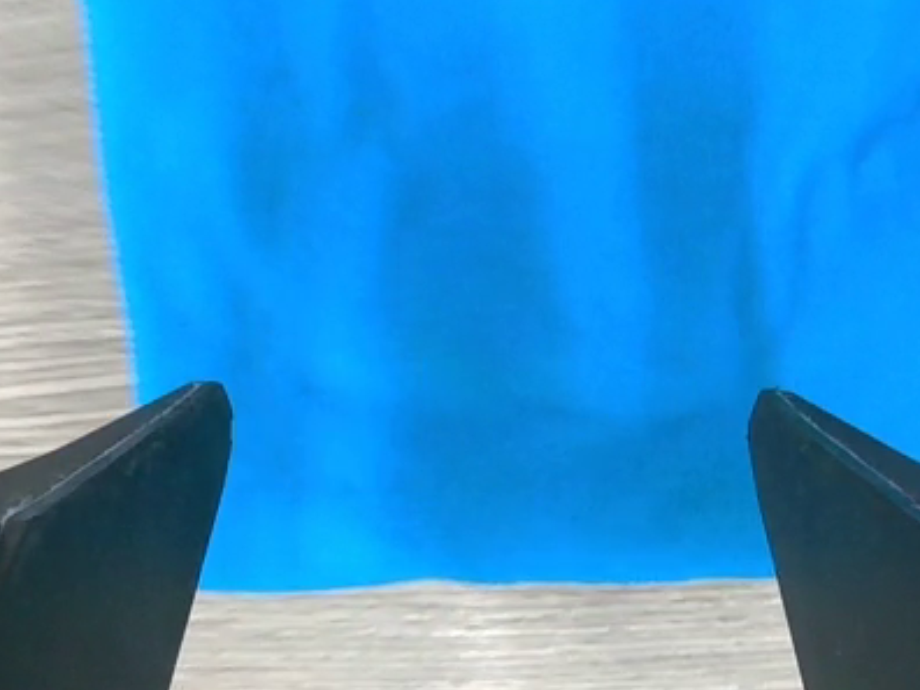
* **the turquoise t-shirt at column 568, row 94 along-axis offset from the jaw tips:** 2.1 inches
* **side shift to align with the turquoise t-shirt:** Right 0.6 inches
